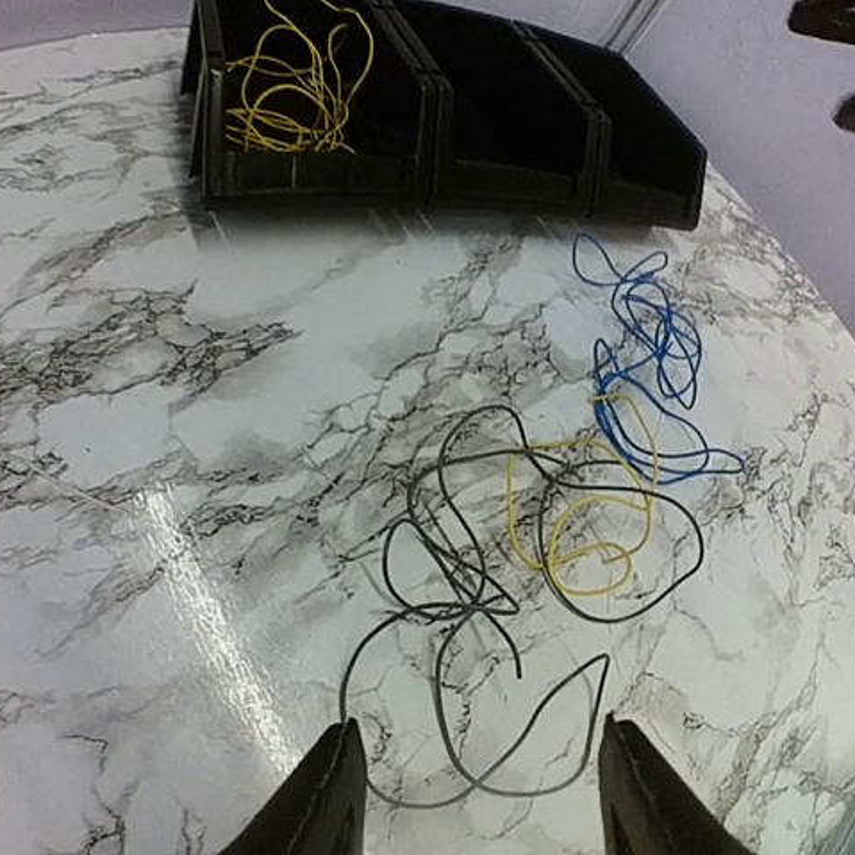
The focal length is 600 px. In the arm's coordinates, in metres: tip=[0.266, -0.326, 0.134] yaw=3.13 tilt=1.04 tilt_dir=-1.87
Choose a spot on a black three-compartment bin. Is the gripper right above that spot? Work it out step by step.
Black three-compartment bin: pixel (431, 186)
Spot straight below the gripper: (333, 757)
Gap right in the image ≈ 0.013 m
Gap up in the image ≈ 0.273 m
Image right, in the arm's axes = (cos(yaw), sin(yaw)) = (cos(3.13), sin(3.13)) = (-1.000, 0.012)
Image up, in the arm's axes = (-sin(yaw), cos(yaw)) = (-0.012, -1.000)
Move = gap right · image right + gap up · image up = 0.013 · (-1.000, 0.012) + 0.273 · (-0.012, -1.000) = (-0.016, -0.273) m
Goal = tip + move = (0.266, -0.326) + (-0.016, -0.273) = (0.250, -0.599) m
Length of the move = √((-0.016)² + (-0.273)²) = 0.273 m
Lined up (within 0.02 m)? 0.273 ≥ 0.02, so no
